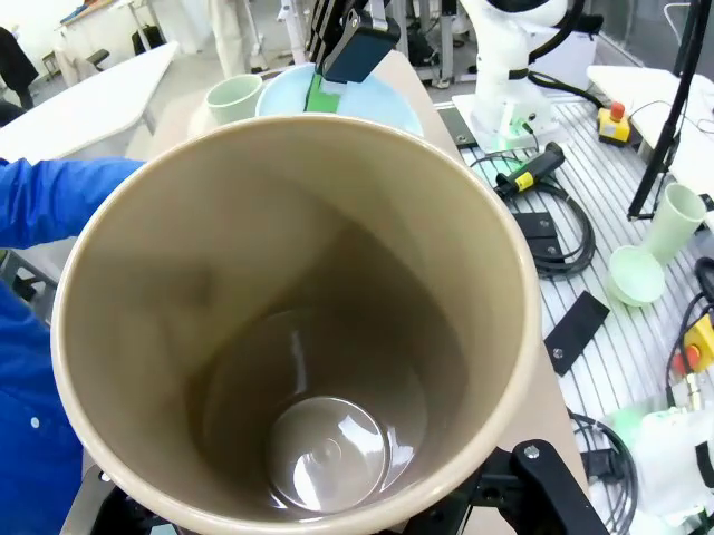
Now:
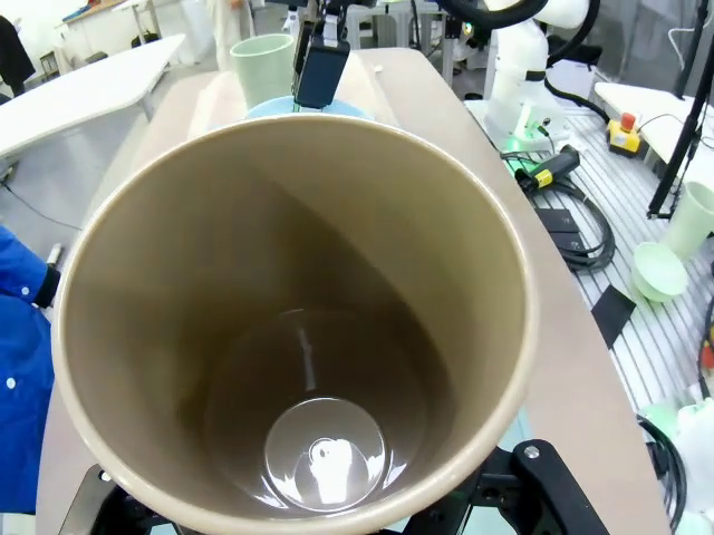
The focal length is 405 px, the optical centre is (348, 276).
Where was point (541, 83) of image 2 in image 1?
[525, 79]
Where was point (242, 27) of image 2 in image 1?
[240, 17]
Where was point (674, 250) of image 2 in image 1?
[653, 253]
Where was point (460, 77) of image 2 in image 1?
[462, 50]
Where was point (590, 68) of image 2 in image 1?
[592, 38]
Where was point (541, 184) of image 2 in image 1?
[522, 187]
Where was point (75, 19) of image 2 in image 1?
[72, 20]
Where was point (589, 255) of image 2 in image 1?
[566, 261]
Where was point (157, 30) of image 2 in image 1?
[156, 23]
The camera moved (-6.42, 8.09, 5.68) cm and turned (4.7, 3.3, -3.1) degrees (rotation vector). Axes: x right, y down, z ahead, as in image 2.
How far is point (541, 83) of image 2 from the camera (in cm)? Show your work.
Same point in image 1: (525, 79)
Lens distortion: too large to triangulate
Depth ≈ 73.8 cm
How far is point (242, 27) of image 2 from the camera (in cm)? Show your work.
Same point in image 1: (240, 17)
Lens distortion: too large to triangulate
Depth ≈ 214.6 cm
